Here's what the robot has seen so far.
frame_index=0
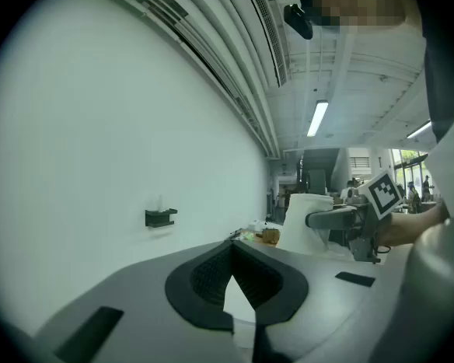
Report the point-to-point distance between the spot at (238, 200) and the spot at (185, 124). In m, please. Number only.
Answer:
1.30
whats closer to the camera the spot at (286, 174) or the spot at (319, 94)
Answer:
spot at (319, 94)
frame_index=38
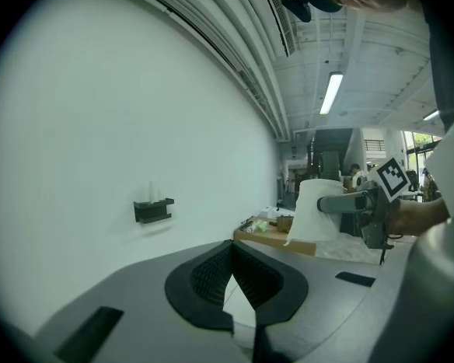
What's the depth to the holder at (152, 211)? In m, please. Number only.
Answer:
0.52
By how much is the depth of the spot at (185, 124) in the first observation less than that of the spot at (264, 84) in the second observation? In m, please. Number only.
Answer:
0.53
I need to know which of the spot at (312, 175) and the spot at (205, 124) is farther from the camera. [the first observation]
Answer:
spot at (312, 175)
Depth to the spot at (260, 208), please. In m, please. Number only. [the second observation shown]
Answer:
2.13
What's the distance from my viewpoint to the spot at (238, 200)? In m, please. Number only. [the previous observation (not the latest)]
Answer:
1.82
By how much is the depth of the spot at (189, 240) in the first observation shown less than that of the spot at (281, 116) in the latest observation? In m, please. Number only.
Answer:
1.57
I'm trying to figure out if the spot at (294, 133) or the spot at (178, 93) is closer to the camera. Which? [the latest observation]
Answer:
spot at (178, 93)
